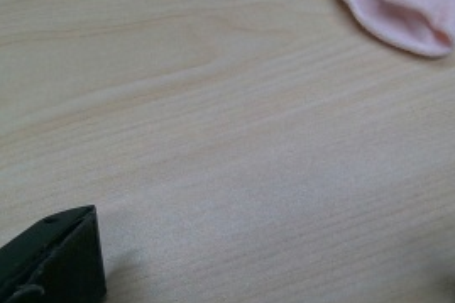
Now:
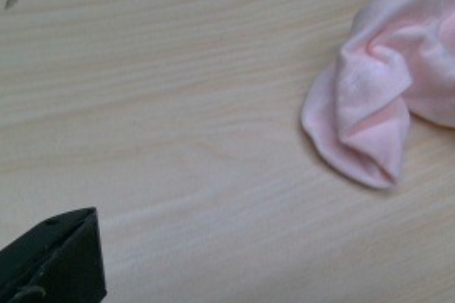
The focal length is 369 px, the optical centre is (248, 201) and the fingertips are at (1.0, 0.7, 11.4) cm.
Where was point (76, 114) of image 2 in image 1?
out of view
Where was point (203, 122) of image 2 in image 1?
out of view
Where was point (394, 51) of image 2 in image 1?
out of view
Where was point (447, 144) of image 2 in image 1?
out of view
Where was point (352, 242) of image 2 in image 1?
[399, 114]
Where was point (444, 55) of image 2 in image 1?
out of view
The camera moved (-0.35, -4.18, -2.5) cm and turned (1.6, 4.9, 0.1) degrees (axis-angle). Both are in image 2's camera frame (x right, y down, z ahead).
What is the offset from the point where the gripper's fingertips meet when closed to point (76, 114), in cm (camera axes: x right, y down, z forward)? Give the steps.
Match in image 1: out of view, so can't triangulate
Estimated depth ≈ 17.0 cm
Right of the camera = (x - centre x) * depth / focal length = (76 - 248) * 17.0 / 369 = -7.9 cm
Down from the camera = (y - centre y) * depth / focal length = (114 - 201) * 17.0 / 369 = -4.0 cm
From the fingertips = (right, down, depth) - fingertips = (-7.9, -4.0, 17.0) - (1.0, 0.7, 11.4) = (-8.9, -4.7, 5.6) cm
If I closed now, would that point be between the fingertips? no
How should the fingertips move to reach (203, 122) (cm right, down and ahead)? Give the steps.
Match in image 1: out of view, so can't triangulate
Estimated depth ≈ 17.3 cm
Right of the camera = (x - centre x) * depth / focal length = (203 - 248) * 17.3 / 369 = -2.1 cm
Down from the camera = (y - centre y) * depth / focal length = (122 - 201) * 17.3 / 369 = -3.7 cm
From the fingertips = (right, down, depth) - fingertips = (-2.1, -3.7, 17.3) - (1.0, 0.7, 11.4) = (-3.1, -4.4, 5.9) cm
If I closed now, would that point be between the fingertips? no
